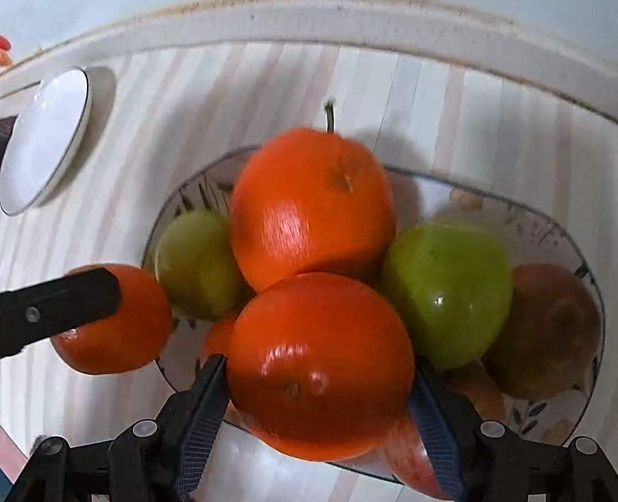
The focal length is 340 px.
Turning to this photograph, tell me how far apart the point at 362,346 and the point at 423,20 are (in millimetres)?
212

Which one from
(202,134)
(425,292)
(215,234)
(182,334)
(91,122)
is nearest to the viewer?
(425,292)

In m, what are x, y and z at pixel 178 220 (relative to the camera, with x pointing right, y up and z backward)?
(-0.068, 0.016, -0.171)

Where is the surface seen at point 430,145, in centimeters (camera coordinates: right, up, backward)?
(7.6, 6.8, -20.2)

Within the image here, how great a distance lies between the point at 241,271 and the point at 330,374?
0.300 feet

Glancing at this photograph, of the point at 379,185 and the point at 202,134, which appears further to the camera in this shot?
the point at 202,134

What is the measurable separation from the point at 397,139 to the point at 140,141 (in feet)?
0.68

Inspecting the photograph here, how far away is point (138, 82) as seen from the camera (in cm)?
27.8

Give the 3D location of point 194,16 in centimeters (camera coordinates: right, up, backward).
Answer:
(-9.6, 19.8, -22.7)

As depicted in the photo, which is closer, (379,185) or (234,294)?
(379,185)

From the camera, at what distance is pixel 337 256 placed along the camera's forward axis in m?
0.13

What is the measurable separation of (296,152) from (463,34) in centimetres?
15.9

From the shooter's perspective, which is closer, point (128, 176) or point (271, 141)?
point (271, 141)

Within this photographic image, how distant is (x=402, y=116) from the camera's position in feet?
0.69

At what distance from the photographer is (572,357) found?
4.22 inches

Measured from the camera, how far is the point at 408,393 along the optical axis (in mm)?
96

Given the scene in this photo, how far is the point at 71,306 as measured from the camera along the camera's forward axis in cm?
9.7

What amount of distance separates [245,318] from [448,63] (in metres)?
0.23

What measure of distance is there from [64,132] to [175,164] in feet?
0.58

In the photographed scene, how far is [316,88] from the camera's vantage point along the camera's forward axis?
8.98 inches

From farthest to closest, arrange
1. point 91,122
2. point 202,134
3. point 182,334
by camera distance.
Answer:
point 91,122
point 202,134
point 182,334

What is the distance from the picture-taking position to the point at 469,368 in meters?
0.12

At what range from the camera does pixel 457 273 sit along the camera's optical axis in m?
0.11
